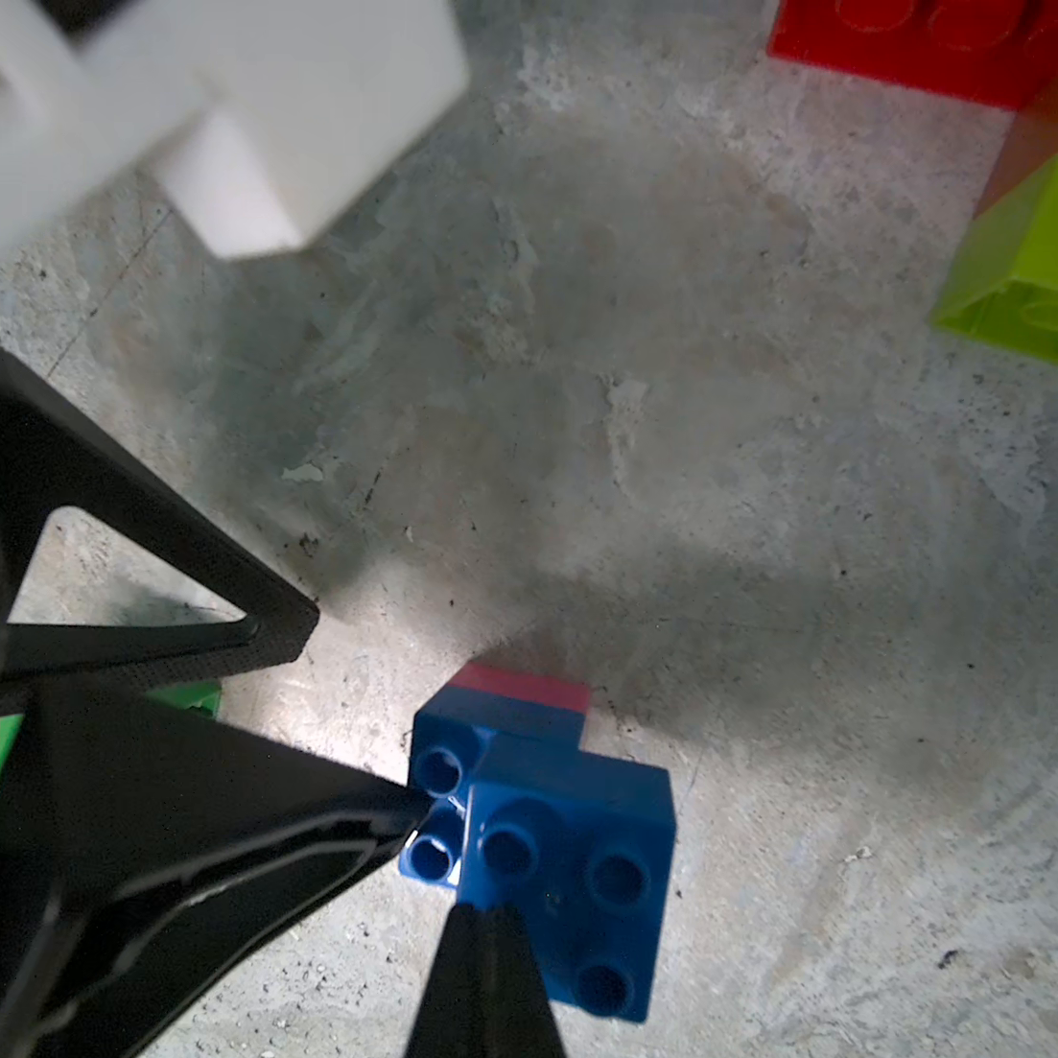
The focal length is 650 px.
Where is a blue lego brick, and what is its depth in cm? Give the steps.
Pixel: (570, 836)
Edges: (461, 860), (665, 894)
Apparent size = sqrt((665 - 461)^2 + (894 - 860)^2) = 207 px
Actual size ≈ 3.2 cm
Depth = focal length * actual size / apparent size = 650 * 3.2 / 207 = 10.0 cm
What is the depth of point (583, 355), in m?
0.15
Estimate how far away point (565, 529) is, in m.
0.15
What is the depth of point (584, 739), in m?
0.16
